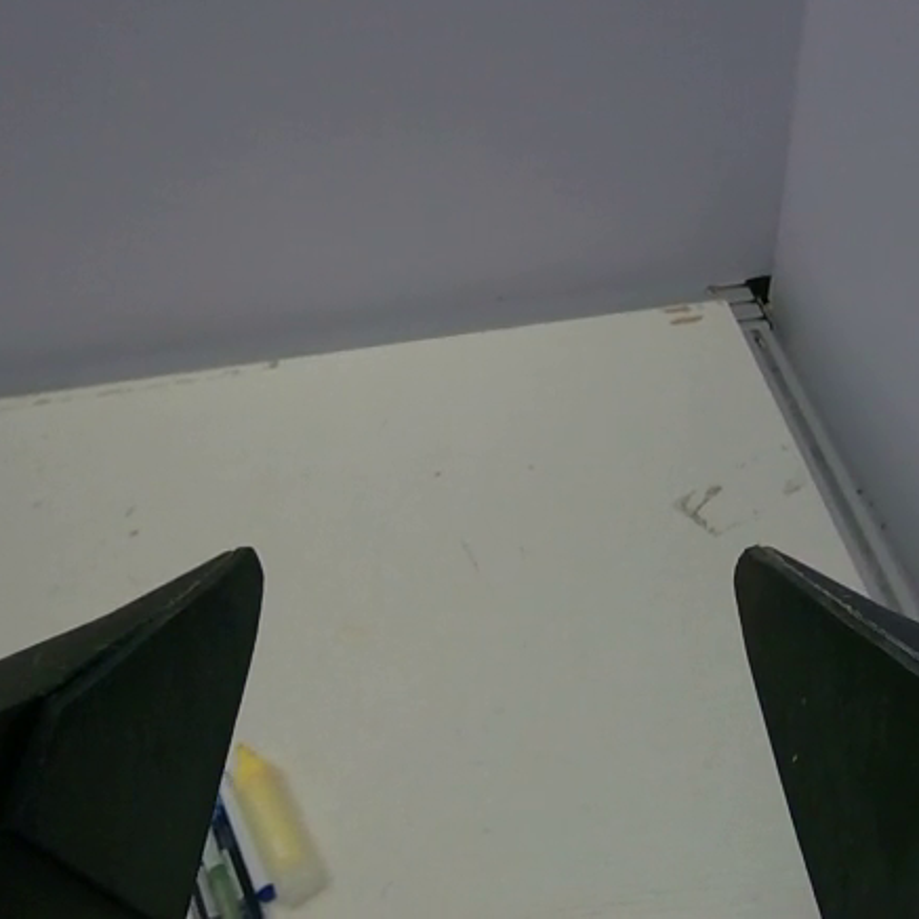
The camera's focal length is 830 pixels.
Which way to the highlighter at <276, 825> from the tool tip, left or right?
left
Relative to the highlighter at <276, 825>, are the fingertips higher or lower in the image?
higher
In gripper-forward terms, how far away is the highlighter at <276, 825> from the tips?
4 cm
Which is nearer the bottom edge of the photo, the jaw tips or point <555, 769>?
point <555, 769>
